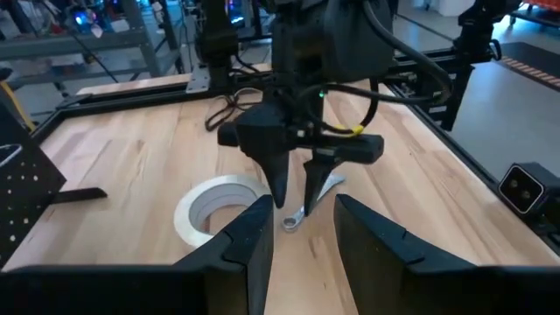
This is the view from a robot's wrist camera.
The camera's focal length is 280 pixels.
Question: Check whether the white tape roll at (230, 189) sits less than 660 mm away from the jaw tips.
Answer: yes

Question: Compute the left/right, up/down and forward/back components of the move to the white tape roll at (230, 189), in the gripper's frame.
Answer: left: 77 mm, down: 104 mm, forward: 232 mm

